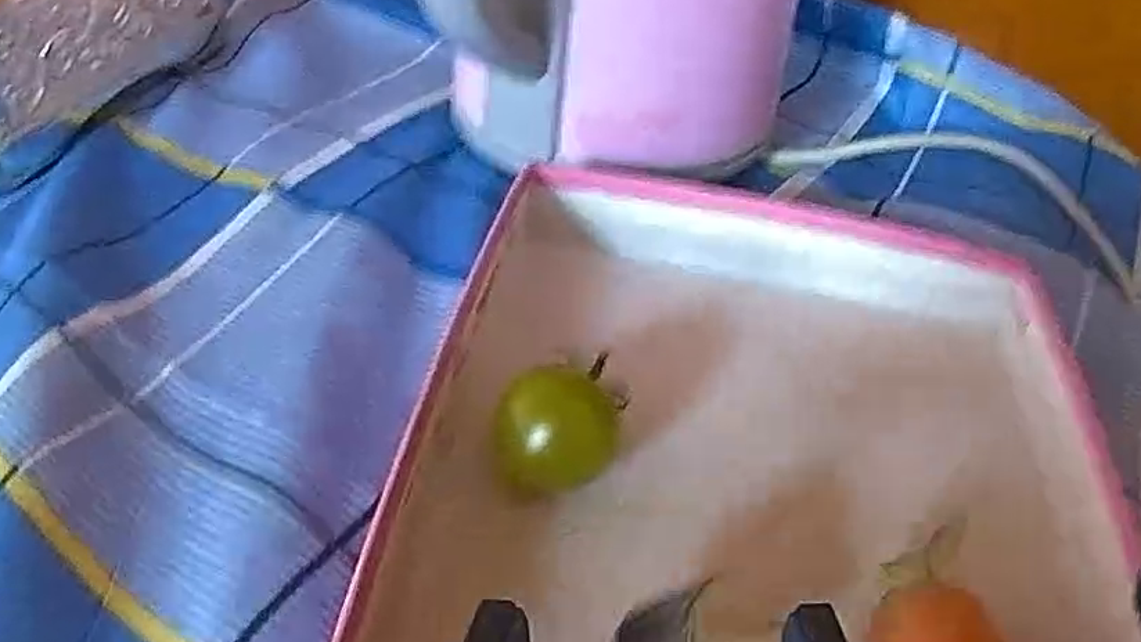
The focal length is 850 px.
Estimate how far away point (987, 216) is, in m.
0.368
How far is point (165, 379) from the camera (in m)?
0.232
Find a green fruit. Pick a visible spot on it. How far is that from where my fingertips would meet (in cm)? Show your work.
Where the fingertips would meet: pixel (647, 623), depth ≈ 13.1 cm
Green fruit: pixel (554, 432), depth ≈ 20.6 cm
Forward = object depth − fingertip depth = 20.6 − 13.1 = 7.5 cm
Right of the fingertips ≈ -2.3 cm
Down from the fingertips ≈ -2.7 cm
Distance = √(forward² + right² + down²) = √(7.5² + (-2.3)² + (-2.7)²) = 8.3 cm
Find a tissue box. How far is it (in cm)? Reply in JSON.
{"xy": [7, 39], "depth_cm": 26.0}
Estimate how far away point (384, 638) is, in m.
0.172
